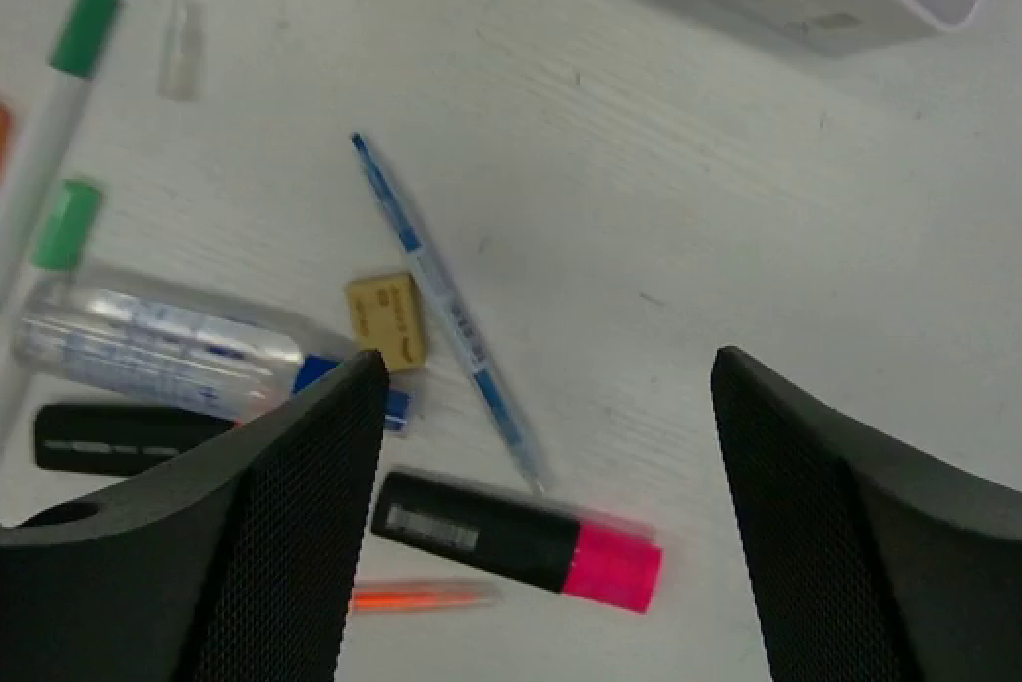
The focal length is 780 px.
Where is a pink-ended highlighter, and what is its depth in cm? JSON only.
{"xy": [517, 537], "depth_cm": 27.5}
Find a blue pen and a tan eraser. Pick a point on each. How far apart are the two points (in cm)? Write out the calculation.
Blue pen: at (447, 305), depth ~ 27.3 cm
Tan eraser: at (386, 319), depth ~ 26.5 cm
Offset across the image ~ 2.0 cm
Depth offset = 27.3 - 26.5 = 0.8 cm
Straight-line distance = sqrt(offset across the image**2 + depth offset**2) = sqrt(2.0**2 + 0.8**2) = 2.2 cm
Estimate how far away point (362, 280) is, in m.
0.271
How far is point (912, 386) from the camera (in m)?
0.287
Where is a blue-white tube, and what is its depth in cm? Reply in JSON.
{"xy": [158, 344], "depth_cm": 25.7}
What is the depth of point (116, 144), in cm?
26.6
